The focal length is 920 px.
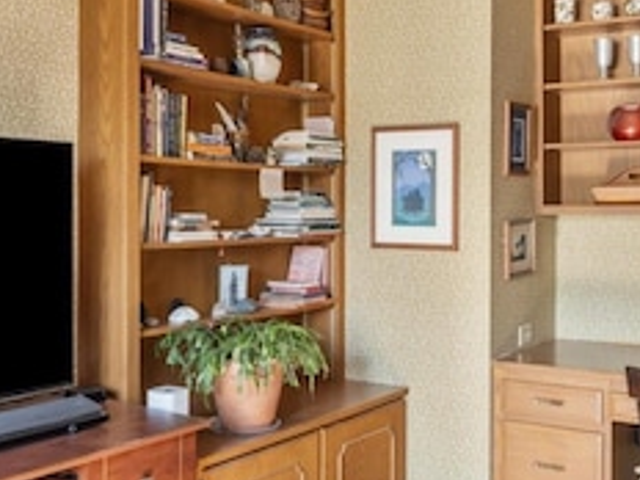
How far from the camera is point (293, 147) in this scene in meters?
3.83

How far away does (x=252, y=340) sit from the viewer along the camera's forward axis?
10.3 feet

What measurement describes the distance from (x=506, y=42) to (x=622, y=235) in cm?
108

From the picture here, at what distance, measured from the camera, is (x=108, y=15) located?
300 cm

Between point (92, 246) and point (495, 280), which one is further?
point (495, 280)

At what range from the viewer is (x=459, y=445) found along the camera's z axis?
12.6ft

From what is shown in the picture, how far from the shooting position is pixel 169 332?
3.23m

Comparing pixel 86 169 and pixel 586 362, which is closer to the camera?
pixel 86 169

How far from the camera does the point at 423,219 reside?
12.7ft

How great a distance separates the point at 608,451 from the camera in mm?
3472

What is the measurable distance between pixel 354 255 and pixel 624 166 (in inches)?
51.1

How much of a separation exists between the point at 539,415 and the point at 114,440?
1.81 meters

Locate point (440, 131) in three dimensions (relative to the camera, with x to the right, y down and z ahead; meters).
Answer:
(0.50, -0.45, 3.79)

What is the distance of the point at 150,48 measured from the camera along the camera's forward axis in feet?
10.1

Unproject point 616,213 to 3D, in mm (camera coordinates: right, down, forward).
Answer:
(1291, -115, 3944)

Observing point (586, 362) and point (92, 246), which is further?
point (586, 362)

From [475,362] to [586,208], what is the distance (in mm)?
847

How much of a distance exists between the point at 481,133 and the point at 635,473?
4.97 ft

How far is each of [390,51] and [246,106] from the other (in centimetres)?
67

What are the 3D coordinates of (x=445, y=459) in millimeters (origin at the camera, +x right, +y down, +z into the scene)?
(533, 921, 3873)

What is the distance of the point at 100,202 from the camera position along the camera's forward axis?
3063 millimetres
